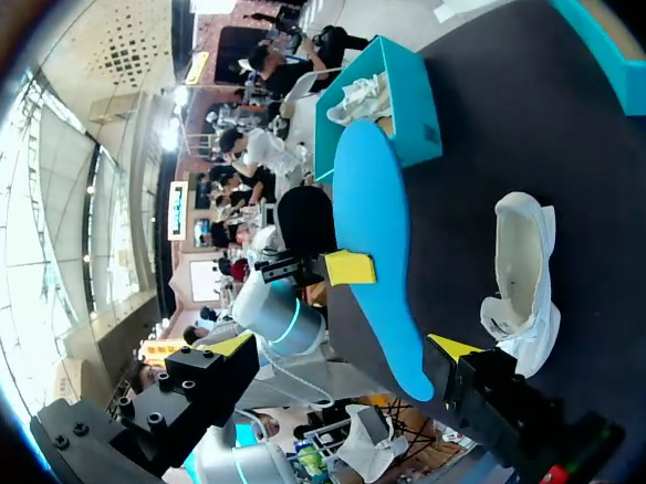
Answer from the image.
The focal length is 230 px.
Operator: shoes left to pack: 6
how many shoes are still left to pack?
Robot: there are 6 shoes left to pack.
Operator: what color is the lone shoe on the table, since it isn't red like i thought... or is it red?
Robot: white
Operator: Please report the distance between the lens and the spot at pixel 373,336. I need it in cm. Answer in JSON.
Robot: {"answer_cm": 67.1}
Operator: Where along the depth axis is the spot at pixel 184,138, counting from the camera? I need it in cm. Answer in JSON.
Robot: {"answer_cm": 539.6}
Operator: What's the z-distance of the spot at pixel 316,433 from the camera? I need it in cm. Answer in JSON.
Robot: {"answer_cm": 157.1}
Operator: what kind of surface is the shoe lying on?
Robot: it's lying on a dark, flat tabletop.
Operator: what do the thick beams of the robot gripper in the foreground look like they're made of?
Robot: they look like black metal or hard plastic held together with bolts.
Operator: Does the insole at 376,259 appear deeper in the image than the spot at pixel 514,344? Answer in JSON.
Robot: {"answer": false}
